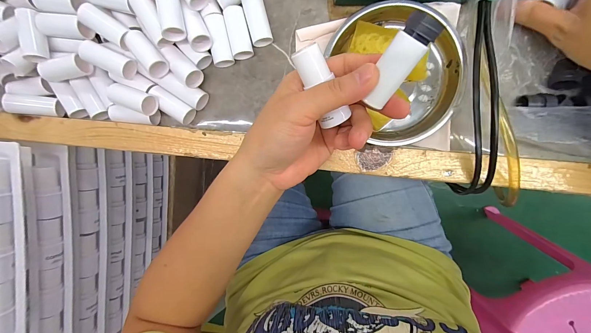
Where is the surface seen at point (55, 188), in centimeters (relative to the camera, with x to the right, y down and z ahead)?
(-27.1, 2.5, 29.6)

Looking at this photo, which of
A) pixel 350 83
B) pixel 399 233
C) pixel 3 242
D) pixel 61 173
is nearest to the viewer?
pixel 350 83

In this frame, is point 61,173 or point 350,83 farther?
point 61,173

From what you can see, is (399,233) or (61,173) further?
(399,233)

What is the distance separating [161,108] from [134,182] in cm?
20.9

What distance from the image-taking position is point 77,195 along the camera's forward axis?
0.32 m

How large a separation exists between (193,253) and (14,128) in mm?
244

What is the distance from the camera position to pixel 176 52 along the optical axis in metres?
0.26

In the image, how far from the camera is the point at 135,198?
42.6 cm

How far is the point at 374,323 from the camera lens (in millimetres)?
223

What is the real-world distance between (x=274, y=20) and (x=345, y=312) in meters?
0.29

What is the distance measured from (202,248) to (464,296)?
34.4 centimetres

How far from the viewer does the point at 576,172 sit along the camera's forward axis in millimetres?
241

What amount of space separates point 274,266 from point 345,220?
0.13 m

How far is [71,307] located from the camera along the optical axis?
12.71 inches

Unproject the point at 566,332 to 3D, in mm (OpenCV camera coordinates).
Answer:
(515, 315, 497)

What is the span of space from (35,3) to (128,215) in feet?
0.91

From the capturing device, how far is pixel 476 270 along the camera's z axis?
3.089ft

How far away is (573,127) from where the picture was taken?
22.6 centimetres

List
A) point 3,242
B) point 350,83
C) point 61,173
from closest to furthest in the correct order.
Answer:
point 350,83 < point 3,242 < point 61,173

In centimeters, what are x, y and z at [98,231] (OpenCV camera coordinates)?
(-26.6, 8.8, 35.3)

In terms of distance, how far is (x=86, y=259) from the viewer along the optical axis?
1.123ft

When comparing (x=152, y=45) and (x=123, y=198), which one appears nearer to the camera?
(x=152, y=45)
